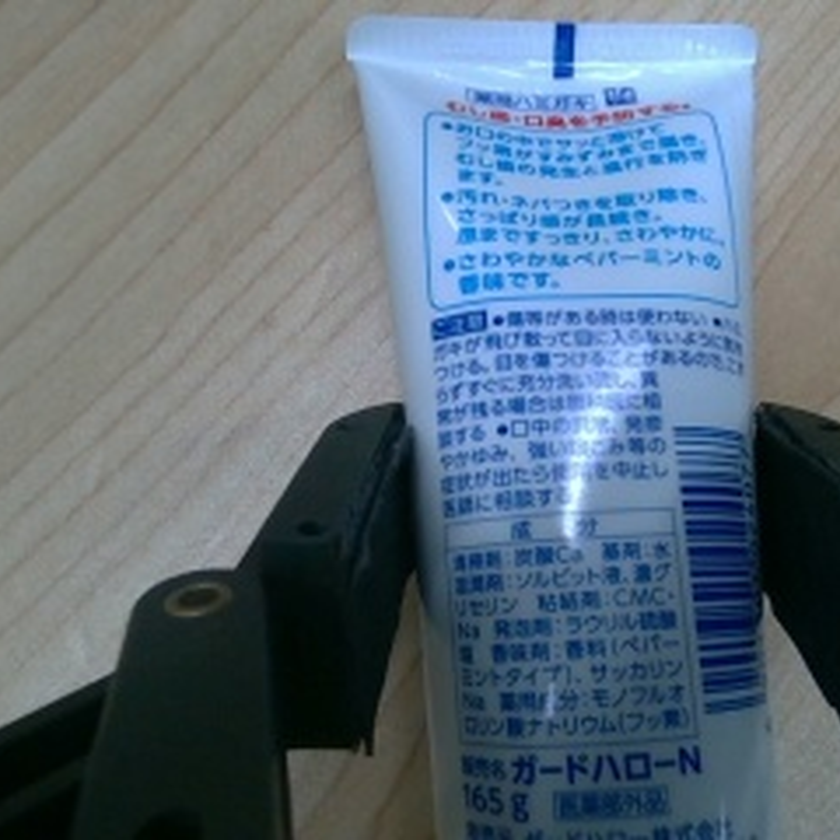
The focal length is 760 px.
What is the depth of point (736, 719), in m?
0.081
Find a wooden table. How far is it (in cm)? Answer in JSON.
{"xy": [22, 264], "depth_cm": 11.5}
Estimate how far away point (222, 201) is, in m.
0.117
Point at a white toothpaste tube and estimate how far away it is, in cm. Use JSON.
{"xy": [572, 330], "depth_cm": 9.1}
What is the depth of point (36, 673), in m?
0.109
